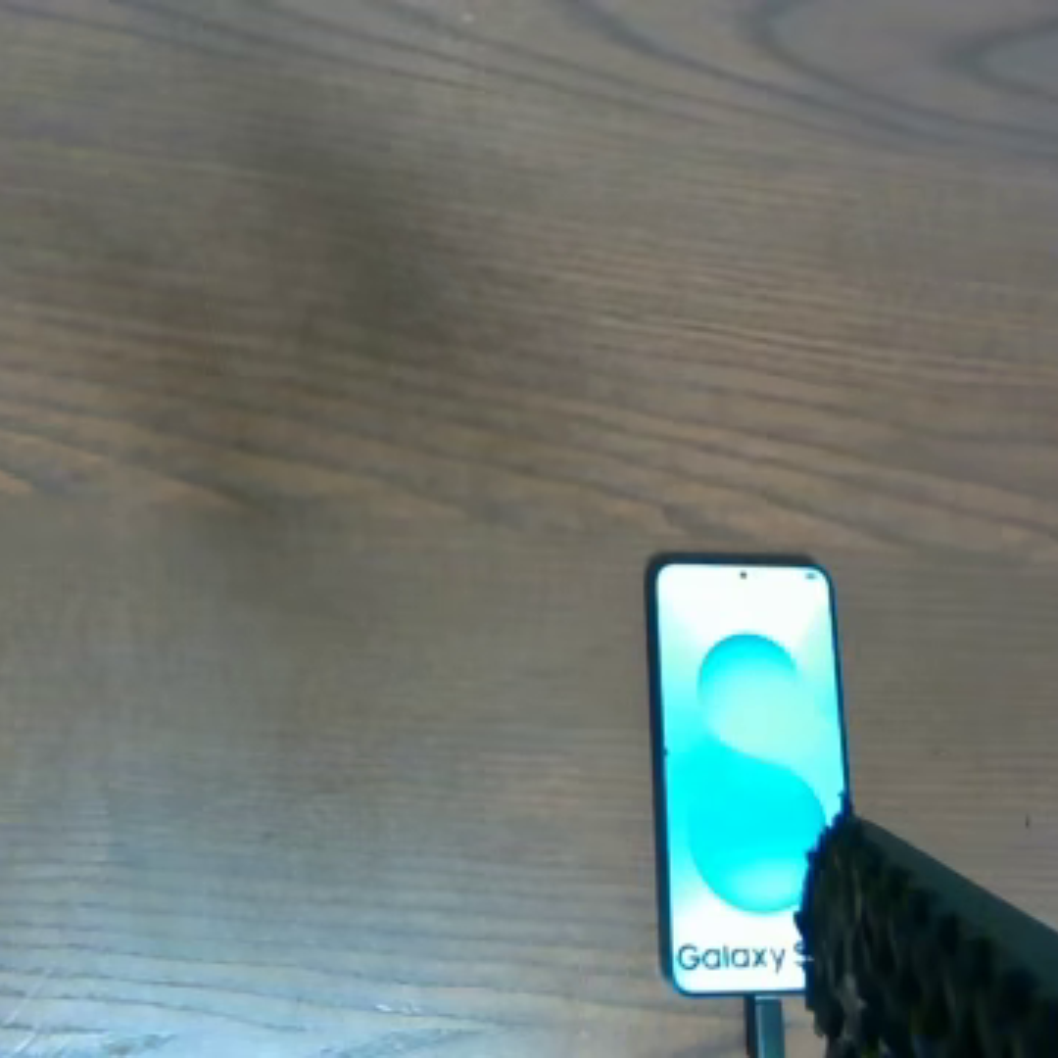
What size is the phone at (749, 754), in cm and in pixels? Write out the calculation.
Actual span ≈ 16.0 cm
Endpoints: (741, 556), (760, 990)
Span in pixels = √((760 - 741)² + (990 - 556)²) = 434 px
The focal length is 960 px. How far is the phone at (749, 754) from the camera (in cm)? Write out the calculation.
Depth = focal length · actual span / span in pixels = 960 · 16.0 / 434 = 35.4 cm
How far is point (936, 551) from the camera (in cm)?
39.5
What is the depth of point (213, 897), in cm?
32.3
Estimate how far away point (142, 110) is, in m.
0.38
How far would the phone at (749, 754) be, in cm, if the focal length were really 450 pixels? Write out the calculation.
Depth = focal length · actual span / span in pixels = 450 · 16.0 / 434 = 16.6 cm
